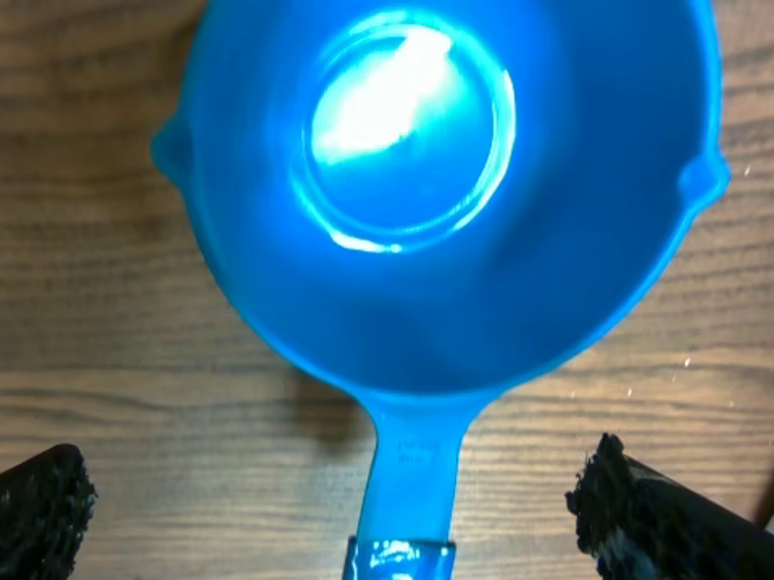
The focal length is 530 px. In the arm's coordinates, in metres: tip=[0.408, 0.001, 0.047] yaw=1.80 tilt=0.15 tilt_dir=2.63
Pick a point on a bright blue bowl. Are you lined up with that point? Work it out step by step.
Bright blue bowl: at (442, 160)
Going straight down, the gripper lands at: (323, 347)
Error right in the picture ~ 0.030 m
Error up in the picture ~ 0.052 m
Picture right, in the arm's axes = (cos(yaw), sin(yaw)) = (cos(1.80), sin(1.80)) = (-0.227, 0.974)
Picture up, in the arm's axes = (-sin(yaw), cos(yaw)) = (-0.974, -0.227)
Move = error right * picture right + error up * picture up = 0.030 * (-0.227, 0.974) + 0.052 * (-0.974, -0.227) = (-0.057, 0.017) m
New position = tip + move = (0.408, 0.001) + (-0.057, 0.017) = (0.351, 0.018) m
Length of the move = sqrt((-0.057)**2 + 0.017**2) = 0.059 m
Lined up (within 0.02 m)? 0.059 >= 0.02, so no
